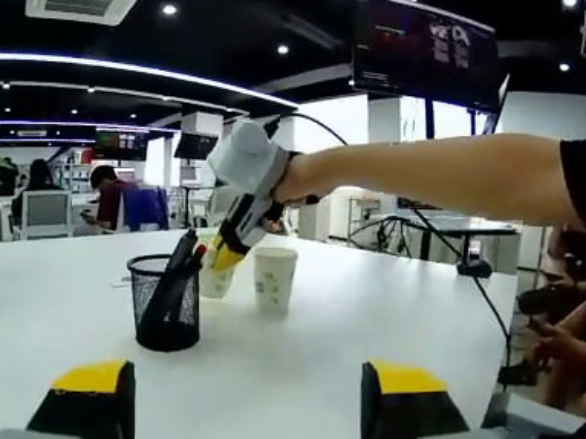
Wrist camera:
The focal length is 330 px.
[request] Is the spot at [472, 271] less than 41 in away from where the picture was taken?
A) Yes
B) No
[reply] A
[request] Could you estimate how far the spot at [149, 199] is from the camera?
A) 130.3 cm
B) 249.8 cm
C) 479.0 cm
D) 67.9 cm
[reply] B
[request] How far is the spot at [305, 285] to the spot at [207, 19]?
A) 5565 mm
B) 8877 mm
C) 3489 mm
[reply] C
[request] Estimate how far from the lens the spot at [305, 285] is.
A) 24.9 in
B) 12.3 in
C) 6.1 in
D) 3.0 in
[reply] A
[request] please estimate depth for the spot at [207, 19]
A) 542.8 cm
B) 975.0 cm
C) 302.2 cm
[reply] C
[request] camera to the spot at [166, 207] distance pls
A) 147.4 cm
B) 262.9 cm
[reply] B
